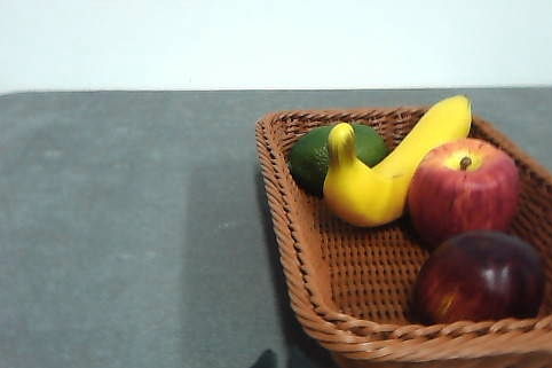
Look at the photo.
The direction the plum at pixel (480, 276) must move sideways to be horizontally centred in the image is left.
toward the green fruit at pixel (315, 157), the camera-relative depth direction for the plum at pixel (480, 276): farther
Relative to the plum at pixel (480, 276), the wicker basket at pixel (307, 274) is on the left in the image.
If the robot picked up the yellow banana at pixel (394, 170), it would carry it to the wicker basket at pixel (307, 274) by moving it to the left in the frame.
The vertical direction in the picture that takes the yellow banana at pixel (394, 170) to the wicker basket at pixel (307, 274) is down.
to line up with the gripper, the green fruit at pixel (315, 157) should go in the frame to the left.
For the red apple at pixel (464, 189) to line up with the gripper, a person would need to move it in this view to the left.
